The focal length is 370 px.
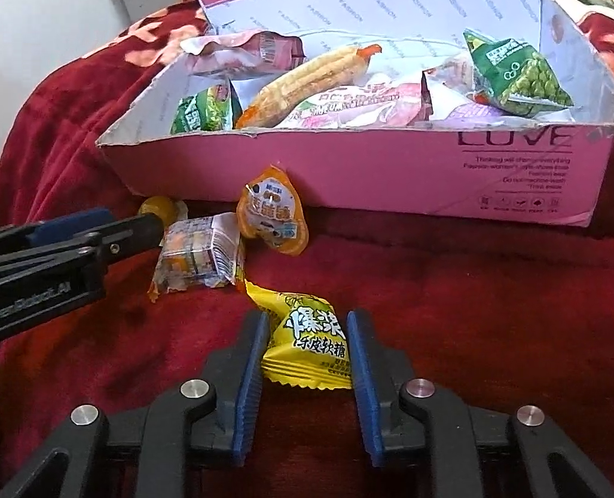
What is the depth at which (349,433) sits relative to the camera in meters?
0.102

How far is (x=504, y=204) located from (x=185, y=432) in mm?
135

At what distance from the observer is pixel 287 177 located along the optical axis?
15.4 centimetres

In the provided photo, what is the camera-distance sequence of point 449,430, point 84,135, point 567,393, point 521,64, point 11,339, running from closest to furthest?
point 449,430 → point 567,393 → point 521,64 → point 11,339 → point 84,135

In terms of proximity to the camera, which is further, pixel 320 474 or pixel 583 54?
pixel 583 54

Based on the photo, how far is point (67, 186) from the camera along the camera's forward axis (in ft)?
0.776

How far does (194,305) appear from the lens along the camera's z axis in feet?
0.524

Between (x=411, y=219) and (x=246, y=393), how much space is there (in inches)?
4.37

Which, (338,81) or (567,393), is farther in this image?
(338,81)

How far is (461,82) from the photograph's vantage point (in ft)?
0.639

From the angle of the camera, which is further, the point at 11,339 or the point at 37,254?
the point at 11,339

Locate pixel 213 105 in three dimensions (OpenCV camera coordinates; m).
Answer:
(-0.057, -0.086, 0.207)

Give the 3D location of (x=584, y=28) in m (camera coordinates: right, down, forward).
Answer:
(0.272, -0.209, 0.233)

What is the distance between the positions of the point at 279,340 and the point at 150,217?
0.113 m

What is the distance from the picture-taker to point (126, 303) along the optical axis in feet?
0.544

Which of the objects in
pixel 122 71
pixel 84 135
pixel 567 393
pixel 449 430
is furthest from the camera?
pixel 122 71

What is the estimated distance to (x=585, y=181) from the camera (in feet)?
0.362

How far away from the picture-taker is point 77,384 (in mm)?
134

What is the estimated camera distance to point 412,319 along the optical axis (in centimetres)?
13.0

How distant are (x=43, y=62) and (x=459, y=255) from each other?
1.627m

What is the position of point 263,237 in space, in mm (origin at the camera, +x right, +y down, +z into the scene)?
(-21, -5, 176)

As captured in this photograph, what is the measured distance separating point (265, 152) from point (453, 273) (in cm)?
9.3

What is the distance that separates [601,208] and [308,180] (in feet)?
0.450
